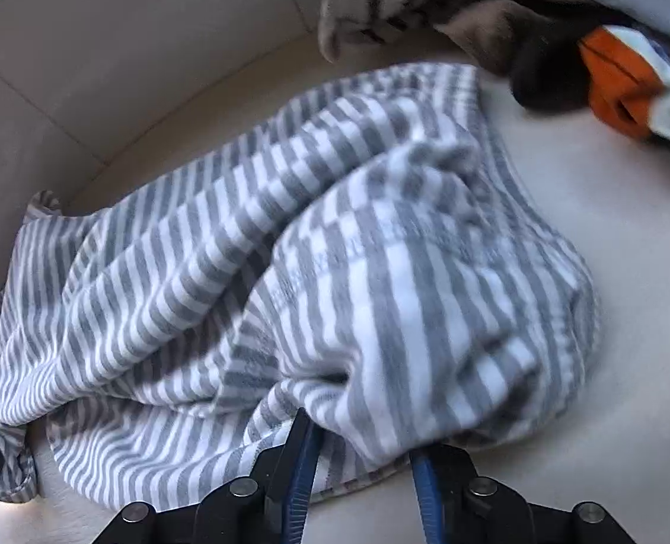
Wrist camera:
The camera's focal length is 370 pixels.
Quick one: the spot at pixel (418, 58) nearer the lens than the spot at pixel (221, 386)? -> No
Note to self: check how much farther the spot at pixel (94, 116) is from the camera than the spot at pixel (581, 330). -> 4.0 inches
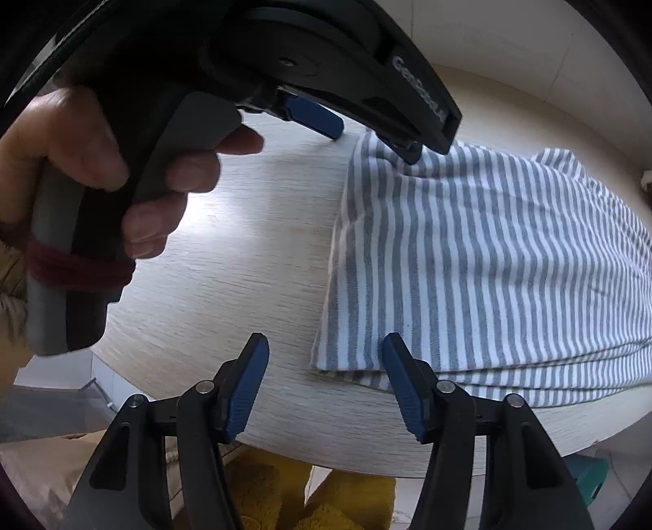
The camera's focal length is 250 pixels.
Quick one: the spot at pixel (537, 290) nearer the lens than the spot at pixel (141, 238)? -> No
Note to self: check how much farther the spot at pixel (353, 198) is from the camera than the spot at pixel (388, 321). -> 0.9 inches
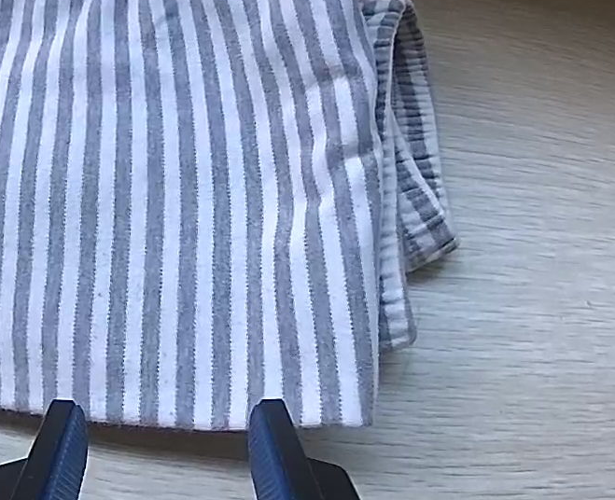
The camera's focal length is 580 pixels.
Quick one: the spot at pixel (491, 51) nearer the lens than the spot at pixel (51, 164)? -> No
